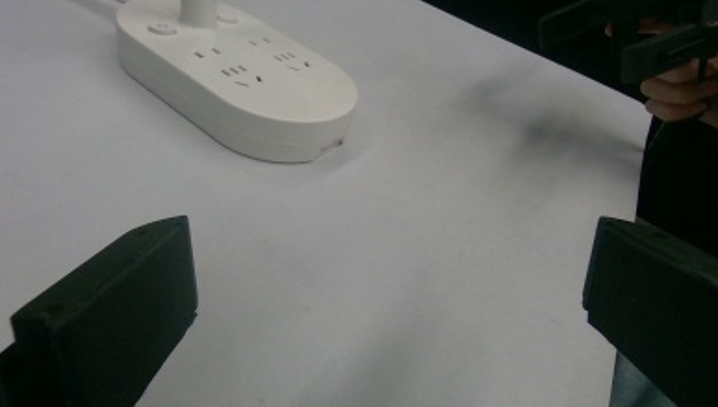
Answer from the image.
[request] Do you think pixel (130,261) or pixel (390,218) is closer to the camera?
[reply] Pixel (130,261)
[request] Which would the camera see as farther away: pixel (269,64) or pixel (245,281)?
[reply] Pixel (269,64)
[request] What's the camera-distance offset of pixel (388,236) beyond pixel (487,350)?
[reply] 3.5 cm
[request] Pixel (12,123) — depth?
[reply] 20.0 cm
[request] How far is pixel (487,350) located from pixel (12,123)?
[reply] 25.8 cm
